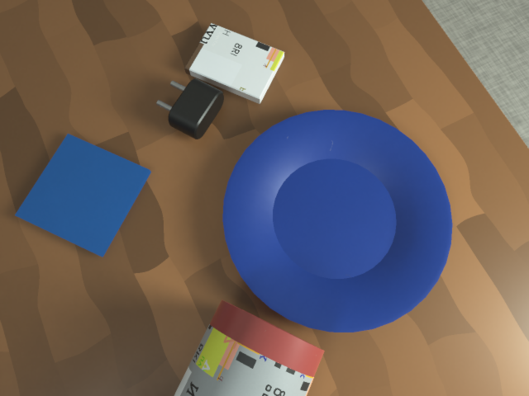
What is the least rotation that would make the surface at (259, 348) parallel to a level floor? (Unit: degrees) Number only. 4
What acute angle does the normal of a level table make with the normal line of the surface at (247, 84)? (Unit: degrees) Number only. 0
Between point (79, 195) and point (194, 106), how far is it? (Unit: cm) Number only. 10.4
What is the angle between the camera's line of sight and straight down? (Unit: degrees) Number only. 16
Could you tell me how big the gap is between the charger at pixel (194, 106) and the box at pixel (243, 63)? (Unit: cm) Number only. 0.8
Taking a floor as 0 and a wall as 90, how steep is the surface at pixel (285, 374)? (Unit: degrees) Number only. 27
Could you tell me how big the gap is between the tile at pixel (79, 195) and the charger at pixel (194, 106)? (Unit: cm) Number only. 3.6
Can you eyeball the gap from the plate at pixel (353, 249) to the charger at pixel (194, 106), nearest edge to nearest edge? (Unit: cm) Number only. 3.7
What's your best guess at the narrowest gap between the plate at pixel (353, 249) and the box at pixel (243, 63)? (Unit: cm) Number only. 2.8
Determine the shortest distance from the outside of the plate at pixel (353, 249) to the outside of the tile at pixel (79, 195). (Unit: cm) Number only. 6.0
